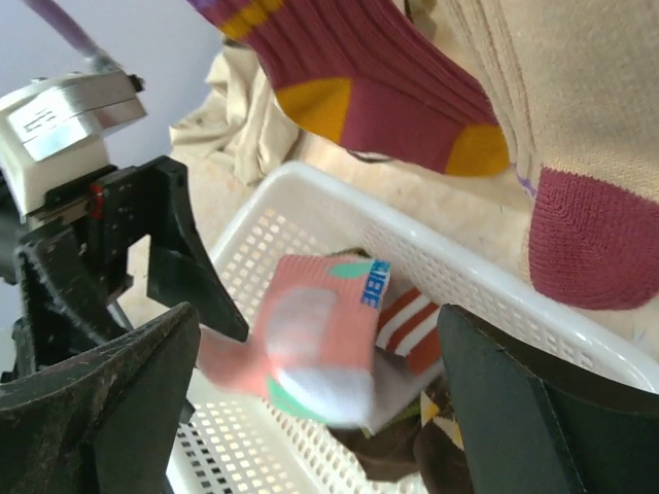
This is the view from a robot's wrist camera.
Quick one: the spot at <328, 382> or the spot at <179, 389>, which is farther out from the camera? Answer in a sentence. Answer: Looking at the spot at <179, 389> and the spot at <328, 382>, the one further back is the spot at <328, 382>.
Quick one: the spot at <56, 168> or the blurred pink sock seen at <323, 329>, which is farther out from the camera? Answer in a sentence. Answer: Looking at the blurred pink sock seen at <323, 329> and the spot at <56, 168>, the one further back is the blurred pink sock seen at <323, 329>.
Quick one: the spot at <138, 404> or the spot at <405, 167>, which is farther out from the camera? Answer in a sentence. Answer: Looking at the spot at <405, 167> and the spot at <138, 404>, the one further back is the spot at <405, 167>.
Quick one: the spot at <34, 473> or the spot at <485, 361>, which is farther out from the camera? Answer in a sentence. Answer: Looking at the spot at <485, 361> and the spot at <34, 473>, the one further back is the spot at <485, 361>.
